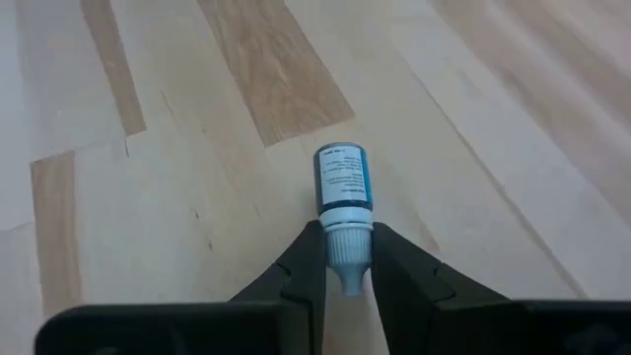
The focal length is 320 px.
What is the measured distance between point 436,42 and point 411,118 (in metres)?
0.061

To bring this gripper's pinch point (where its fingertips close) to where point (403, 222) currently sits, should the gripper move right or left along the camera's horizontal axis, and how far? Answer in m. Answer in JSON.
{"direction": "right", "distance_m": 0.025}

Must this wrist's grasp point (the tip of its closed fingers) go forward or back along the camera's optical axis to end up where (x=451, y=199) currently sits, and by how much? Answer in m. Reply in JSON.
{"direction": "forward", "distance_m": 0.028}

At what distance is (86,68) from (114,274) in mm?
102

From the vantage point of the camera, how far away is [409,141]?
0.149m

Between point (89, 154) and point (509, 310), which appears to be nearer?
point (509, 310)

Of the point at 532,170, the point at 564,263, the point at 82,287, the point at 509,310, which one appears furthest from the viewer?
the point at 532,170

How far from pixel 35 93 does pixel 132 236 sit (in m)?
0.085

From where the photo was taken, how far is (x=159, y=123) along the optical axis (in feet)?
0.456

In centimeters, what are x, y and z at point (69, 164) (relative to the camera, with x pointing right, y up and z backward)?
(-9.8, 0.6, -12.6)

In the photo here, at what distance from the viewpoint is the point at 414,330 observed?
0.067 metres

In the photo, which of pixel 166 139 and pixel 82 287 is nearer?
pixel 82 287

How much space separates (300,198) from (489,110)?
110 mm

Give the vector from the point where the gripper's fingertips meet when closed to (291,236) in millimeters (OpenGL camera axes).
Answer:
(-20, -3, -13)

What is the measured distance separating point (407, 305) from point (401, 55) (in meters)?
0.145

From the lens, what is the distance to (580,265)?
0.422 feet

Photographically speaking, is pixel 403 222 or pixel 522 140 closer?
pixel 403 222

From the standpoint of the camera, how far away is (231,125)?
14.2 centimetres

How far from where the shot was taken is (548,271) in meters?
0.126

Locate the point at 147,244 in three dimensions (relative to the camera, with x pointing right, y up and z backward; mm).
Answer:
(-61, -23, -115)

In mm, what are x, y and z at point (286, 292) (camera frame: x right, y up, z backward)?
(-6, -22, -61)

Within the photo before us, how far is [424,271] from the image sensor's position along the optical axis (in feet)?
0.229

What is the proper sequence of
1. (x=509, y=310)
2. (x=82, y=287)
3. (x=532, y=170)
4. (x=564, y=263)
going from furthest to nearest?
(x=532, y=170), (x=564, y=263), (x=82, y=287), (x=509, y=310)

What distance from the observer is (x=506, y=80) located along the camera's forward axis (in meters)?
0.176

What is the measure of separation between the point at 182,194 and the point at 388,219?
82 millimetres

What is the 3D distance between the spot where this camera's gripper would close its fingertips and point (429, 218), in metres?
0.042

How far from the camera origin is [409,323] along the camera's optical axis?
0.070 metres
